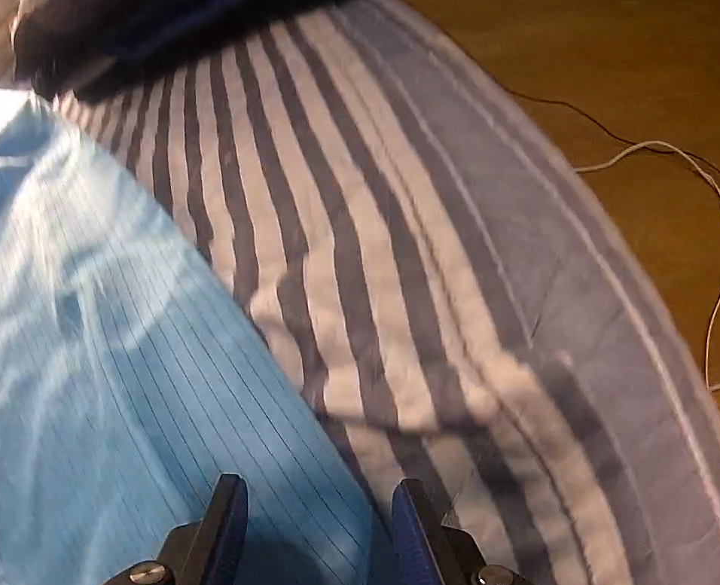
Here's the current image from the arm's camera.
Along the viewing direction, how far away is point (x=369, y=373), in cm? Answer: 15
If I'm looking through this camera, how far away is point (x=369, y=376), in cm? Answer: 15
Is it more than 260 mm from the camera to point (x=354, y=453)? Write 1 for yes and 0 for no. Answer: 0
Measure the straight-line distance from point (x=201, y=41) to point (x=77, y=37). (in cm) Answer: 10
